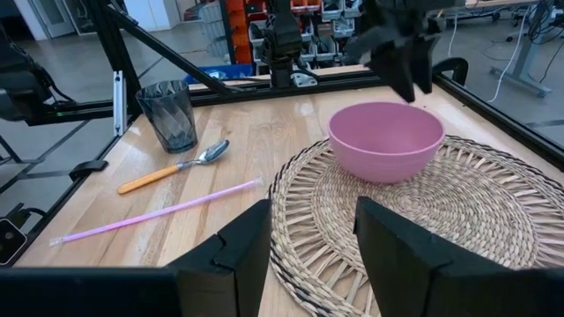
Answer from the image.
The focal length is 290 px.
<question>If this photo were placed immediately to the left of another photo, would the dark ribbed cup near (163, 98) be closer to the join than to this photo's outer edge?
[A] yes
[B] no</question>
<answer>B</answer>
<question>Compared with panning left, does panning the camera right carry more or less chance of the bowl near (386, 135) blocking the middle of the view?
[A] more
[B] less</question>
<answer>A</answer>
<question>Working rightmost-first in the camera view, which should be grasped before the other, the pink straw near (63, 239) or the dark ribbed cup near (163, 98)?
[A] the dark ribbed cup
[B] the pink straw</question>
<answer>A</answer>
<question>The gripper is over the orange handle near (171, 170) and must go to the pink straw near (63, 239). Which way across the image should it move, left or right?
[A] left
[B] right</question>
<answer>A</answer>
